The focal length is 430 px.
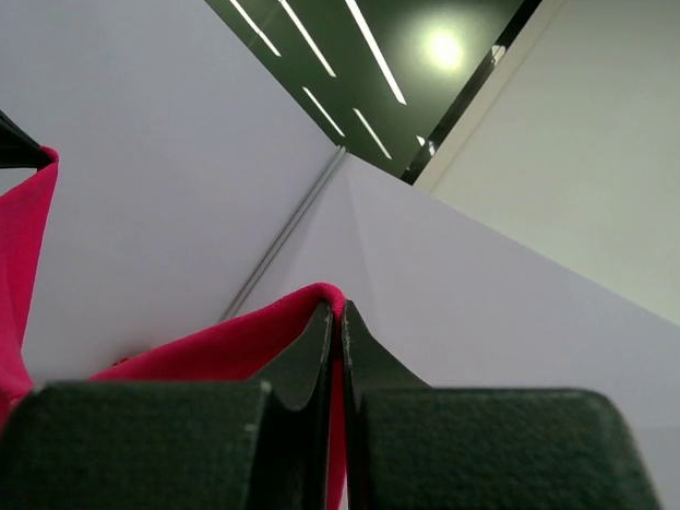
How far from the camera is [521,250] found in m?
1.01

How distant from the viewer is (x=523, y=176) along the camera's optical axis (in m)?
1.28

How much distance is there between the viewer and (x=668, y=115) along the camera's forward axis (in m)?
1.15

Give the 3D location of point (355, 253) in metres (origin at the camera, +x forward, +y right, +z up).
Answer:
(1.224, 0.044, 0.003)

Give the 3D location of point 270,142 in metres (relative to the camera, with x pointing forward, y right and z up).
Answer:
(1.163, -0.189, 0.305)

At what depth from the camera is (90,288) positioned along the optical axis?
1.00 m

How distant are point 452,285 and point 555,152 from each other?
1.838 ft

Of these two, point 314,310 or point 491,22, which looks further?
point 491,22

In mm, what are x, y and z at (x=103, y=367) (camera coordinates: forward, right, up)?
(1129, -628, -298)

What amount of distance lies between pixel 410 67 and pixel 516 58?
1.46 m

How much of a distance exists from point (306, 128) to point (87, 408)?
1252 mm

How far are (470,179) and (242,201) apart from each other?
711mm

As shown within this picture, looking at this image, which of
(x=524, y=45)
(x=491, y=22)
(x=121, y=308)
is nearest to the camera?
(x=121, y=308)

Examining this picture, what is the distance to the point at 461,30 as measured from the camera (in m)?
2.76

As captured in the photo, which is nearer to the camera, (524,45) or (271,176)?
(271,176)

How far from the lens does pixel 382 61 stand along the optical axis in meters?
2.64

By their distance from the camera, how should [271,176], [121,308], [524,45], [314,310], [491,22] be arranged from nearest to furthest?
[314,310]
[121,308]
[271,176]
[524,45]
[491,22]

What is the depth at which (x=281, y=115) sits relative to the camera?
114.3 cm

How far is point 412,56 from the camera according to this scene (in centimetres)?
272.5

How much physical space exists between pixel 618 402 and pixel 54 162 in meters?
1.03

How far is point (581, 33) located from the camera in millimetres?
1347

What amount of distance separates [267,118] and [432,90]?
7.054ft
